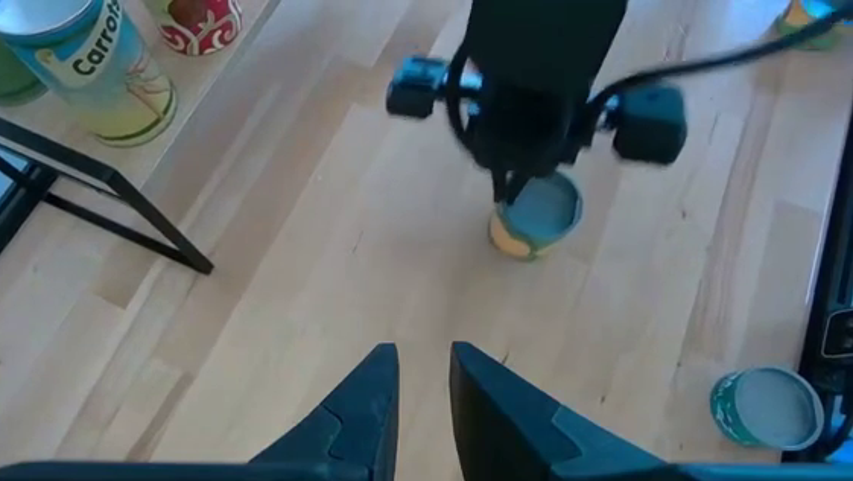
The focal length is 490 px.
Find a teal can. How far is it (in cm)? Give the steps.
Location: (767, 405)
Endpoints: (767, 367), (767, 446)
Span in the image = 446 - 367 = 79 px
True span ≈ 6.1 cm
Distance = focal length * true span / span in the image = 490 * 6.1 / 79 = 37.8 cm
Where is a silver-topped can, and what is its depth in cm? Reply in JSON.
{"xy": [73, 38], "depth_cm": 25.9}
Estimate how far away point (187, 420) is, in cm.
42.2
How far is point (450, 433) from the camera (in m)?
0.412
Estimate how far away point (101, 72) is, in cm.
28.2
